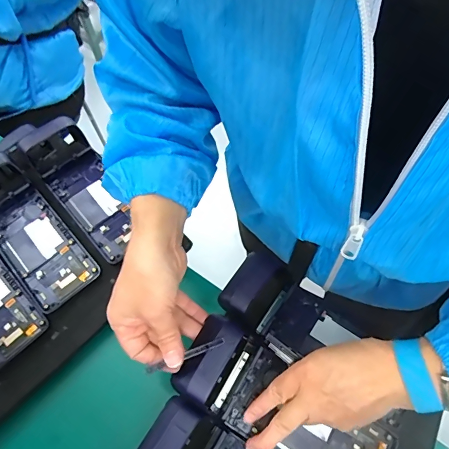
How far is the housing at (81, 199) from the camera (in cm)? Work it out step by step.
Opposite edges: (28, 133), (123, 257)
Physical size ~ 20.9 cm
Apparent size = sqrt((123 - 28)**2 + (257 - 133)**2) = 156 px
Focal length ~ 380 px
Depth = focal length * physical size / apparent size = 380 * 20.9 / 156 = 50.9 cm
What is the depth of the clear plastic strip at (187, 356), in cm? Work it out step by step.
Opposite edges: (146, 371), (224, 340)
Physical size ~ 7.4 cm
Apparent size = sqrt((224 - 146)**2 + (371 - 340)**2) = 84 px
Depth = focal length * physical size / apparent size = 380 * 7.4 / 84 = 33.5 cm
